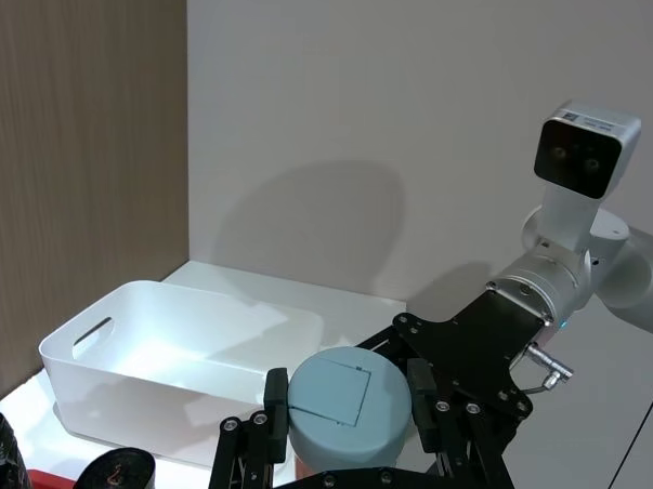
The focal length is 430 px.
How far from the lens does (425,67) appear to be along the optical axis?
70.4 centimetres

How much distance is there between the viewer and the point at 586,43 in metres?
0.641

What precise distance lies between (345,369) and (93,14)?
2.046 ft

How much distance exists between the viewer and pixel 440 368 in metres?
0.232

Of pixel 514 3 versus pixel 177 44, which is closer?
pixel 514 3

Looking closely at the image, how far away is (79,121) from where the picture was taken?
581 millimetres

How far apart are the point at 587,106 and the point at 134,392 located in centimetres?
46.1

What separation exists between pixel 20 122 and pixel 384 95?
1.735ft

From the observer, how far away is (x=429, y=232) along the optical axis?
0.792 m

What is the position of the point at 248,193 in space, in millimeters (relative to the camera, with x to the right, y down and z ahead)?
(-155, -102, 851)

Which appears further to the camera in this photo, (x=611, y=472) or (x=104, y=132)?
(x=611, y=472)

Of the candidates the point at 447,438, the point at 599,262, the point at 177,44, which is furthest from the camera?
the point at 177,44

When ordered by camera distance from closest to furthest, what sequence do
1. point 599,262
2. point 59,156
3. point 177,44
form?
point 599,262 → point 59,156 → point 177,44

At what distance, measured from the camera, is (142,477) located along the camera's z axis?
282mm

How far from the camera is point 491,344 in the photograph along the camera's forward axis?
253mm

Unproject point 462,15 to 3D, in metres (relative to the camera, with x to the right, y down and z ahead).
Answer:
(0.217, -0.364, 0.667)

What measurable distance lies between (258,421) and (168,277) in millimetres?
761

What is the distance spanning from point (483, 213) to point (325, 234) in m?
0.297

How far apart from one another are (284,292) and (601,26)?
69.0cm

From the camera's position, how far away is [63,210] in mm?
580

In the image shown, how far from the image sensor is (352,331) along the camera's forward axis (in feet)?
2.448

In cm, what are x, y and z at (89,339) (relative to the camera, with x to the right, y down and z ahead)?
(-33.8, 13.5, 60.9)
